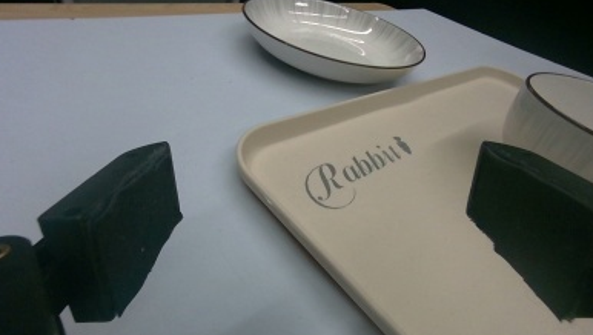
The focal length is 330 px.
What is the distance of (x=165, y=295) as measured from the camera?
0.410ft

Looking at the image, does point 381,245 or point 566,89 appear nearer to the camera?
point 381,245

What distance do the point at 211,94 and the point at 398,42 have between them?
225 millimetres

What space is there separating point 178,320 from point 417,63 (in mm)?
271

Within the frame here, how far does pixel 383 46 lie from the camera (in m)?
0.369

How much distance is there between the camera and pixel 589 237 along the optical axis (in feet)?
0.199

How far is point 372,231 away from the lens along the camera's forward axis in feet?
0.554

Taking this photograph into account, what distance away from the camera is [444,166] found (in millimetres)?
230

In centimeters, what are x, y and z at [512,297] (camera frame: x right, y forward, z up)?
(10.3, 15.5, -6.2)

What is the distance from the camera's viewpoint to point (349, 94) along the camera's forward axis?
11.46 inches

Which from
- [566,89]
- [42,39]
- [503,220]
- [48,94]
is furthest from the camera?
[42,39]

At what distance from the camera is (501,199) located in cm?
8.1

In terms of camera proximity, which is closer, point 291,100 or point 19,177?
point 19,177

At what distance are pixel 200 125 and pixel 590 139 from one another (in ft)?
0.694

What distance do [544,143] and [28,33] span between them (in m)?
0.362

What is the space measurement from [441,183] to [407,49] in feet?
0.619

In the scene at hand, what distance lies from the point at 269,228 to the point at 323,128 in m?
0.098

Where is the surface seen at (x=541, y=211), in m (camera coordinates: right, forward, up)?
(0.053, 0.070, -0.009)

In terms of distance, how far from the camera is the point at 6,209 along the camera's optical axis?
13.8 cm

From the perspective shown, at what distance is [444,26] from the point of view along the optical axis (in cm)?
56.9

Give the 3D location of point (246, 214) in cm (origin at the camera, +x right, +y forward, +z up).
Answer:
(-2.4, 16.4, -2.3)

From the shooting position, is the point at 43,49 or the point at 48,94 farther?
the point at 43,49

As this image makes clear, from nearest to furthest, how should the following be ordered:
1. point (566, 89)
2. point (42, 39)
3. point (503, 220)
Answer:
point (503, 220) < point (566, 89) < point (42, 39)
